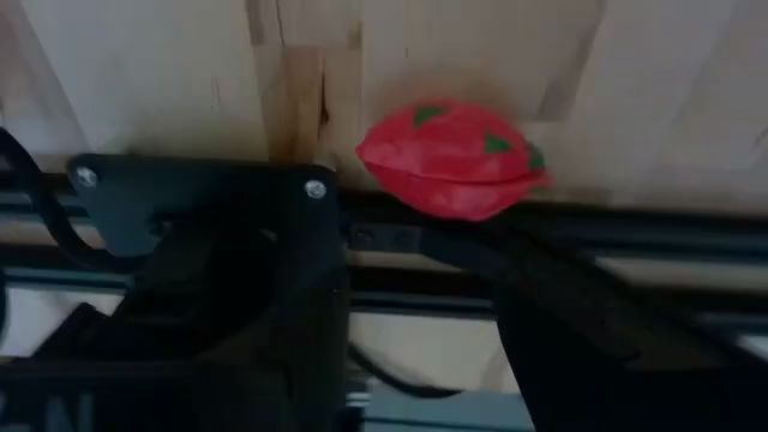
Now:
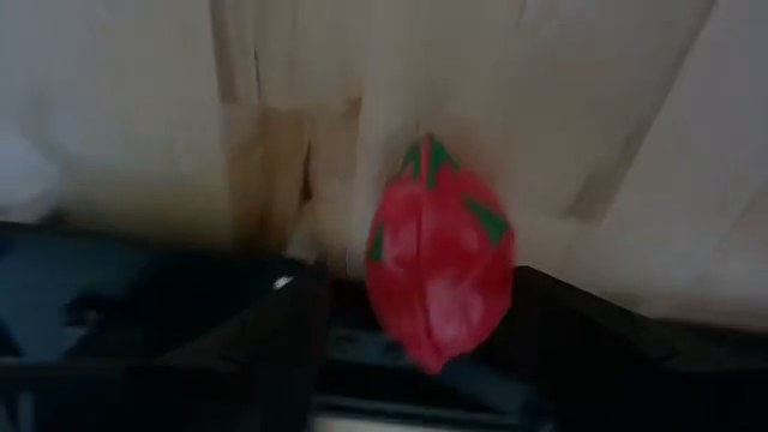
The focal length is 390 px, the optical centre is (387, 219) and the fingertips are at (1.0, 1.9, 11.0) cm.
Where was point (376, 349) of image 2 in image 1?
[389, 238]
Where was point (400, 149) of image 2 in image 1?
[395, 72]
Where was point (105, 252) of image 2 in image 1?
[176, 171]
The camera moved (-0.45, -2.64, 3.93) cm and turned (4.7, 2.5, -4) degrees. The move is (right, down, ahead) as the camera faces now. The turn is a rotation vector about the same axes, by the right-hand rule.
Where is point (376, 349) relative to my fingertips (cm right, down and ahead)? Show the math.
Match in image 1: (389, 238)
Lens distortion: small
Corrected for the turn = (389, 238) rotated by (-4.7, -2.5, 4) degrees = (369, 270)
Shift in y = 270 − 349 = -79 px
Pixels from centre = 270 − 219 = 51 px
Depth = (focal length × move down − pixels from centre × move ahead) / shift = (390 × (-2.64) − 51 × 3.93) / (-79) = (-1029.6 − 200.43) / (-79) = -1230.03 / (-79) = 15.6 cm
Right of the camera = (x − centre x) × depth / focal length = (376 − 387) × 15.6 / 390 = -0.4 cm
Down from the camera = (y − centre y) × depth / focal length = (349 − 219) × 15.6 / 390 = 5.2 cm
Offset = (right, down, depth) − fingertips = (-0.4, 5.2, 15.6) − (1.0, 1.9, 11.0) = (-1.4, 3.3, 4.6) cm
Would the fingertips close on that exact spot? no
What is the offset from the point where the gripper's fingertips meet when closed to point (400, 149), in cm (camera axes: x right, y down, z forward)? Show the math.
Match in image 1: (395, 72)
Lens distortion: small
Corrected for the turn = (395, 72) rotated by (-4.7, -2.5, 4) degrees = (387, 108)
Shift in y = 108 − 149 = -41 px
Pixels from centre = 108 − 219 = -111 px
Depth = (focal length × move down − pixels from centre × move ahead) / shift = (390 × (-2.64) − (-111) × 3.93) / (-41) = (-1029.6 − (-436.23)) / (-41) = -593.37 / (-41) = 14.5 cm
Right of the camera = (x − centre x) × depth / focal length = (400 − 387) × 14.5 / 390 = 0.5 cm
Down from the camera = (y − centre y) × depth / focal length = (149 − 219) × 14.5 / 390 = -2.6 cm
Offset = (right, down, depth) − fingertips = (0.5, -2.6, 14.5) − (1.0, 1.9, 11.0) = (-0.5, -4.5, 3.5) cm
Would the fingertips close on that exact spot? no
